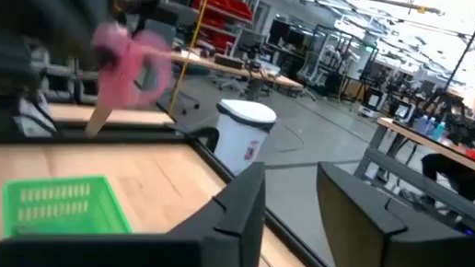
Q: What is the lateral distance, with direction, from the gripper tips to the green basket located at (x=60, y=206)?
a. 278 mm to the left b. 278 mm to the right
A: a
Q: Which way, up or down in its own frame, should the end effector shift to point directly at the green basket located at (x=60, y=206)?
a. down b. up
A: a
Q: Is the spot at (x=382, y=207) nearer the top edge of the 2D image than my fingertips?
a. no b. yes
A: a
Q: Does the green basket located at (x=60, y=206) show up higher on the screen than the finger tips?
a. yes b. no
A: b
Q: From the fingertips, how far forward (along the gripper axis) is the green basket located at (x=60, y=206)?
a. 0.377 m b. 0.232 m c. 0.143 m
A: b
